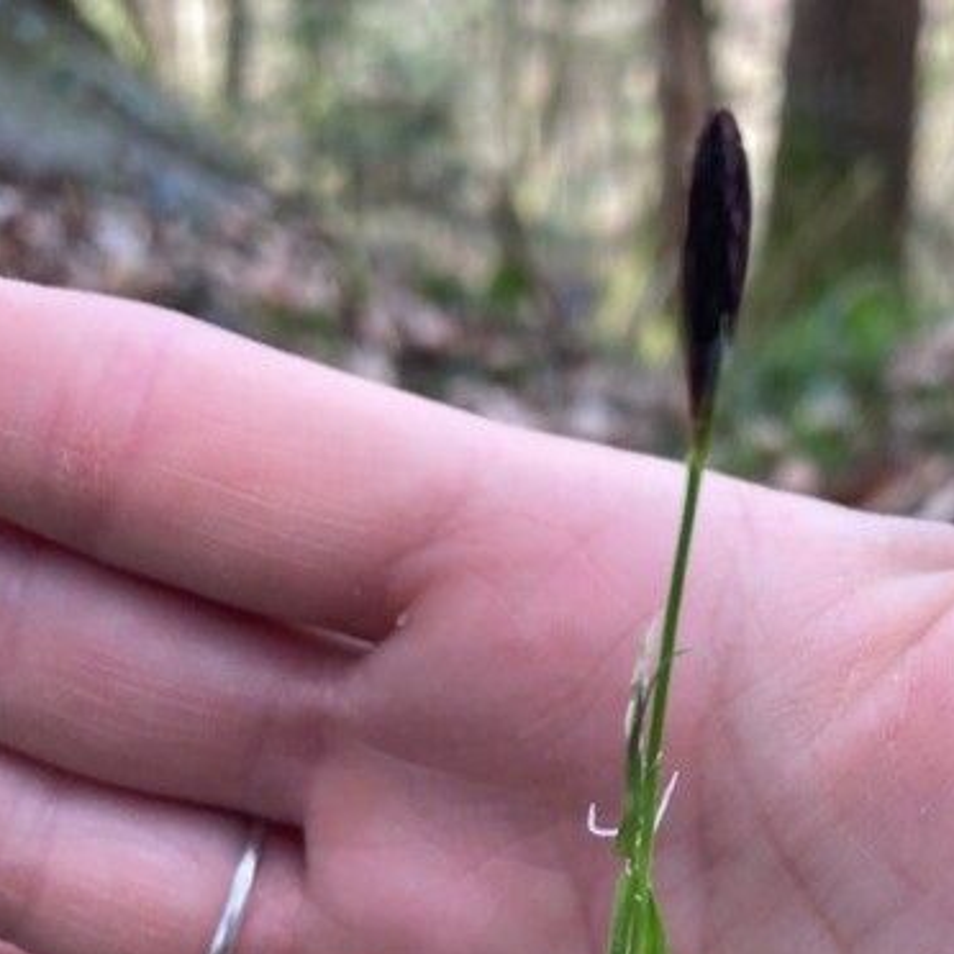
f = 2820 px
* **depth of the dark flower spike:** 25.5 cm
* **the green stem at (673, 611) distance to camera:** 25.7 cm
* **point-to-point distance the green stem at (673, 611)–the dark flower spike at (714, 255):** 3.2 cm
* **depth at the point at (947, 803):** 37.2 cm
